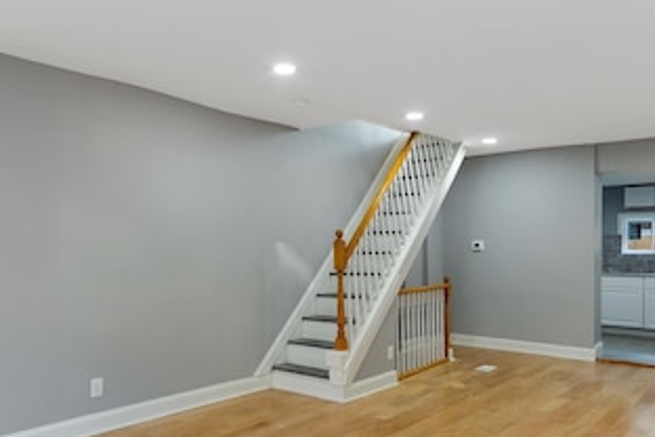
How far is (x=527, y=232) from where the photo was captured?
695 cm

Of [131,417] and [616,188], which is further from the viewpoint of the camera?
[616,188]

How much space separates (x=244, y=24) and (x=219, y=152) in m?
1.81

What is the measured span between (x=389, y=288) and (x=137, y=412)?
8.21 ft

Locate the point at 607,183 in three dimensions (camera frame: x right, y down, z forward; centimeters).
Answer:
(397, -46, 855)

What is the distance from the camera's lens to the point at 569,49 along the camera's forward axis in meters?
3.44

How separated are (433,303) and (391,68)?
10.3ft

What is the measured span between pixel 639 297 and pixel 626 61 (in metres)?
5.29

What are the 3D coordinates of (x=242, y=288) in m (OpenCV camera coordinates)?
(-0.77, 0.62, 4.69)

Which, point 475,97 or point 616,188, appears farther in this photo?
point 616,188

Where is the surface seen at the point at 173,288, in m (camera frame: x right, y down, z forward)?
(-1.21, 0.55, 4.08)

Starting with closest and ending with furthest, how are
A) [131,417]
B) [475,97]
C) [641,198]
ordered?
[131,417] → [475,97] → [641,198]

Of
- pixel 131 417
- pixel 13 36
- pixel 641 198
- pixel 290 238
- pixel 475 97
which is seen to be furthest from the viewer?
pixel 641 198

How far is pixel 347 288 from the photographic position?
5463 millimetres

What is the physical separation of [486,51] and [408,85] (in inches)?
29.1

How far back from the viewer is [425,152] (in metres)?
6.47

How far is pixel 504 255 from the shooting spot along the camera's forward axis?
709 cm

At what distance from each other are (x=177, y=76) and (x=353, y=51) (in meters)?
1.20

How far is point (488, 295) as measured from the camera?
7167mm

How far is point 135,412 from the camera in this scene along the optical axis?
372cm

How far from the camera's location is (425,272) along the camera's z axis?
7.12 m

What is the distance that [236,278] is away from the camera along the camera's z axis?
4628 millimetres

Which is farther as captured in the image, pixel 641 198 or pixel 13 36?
pixel 641 198
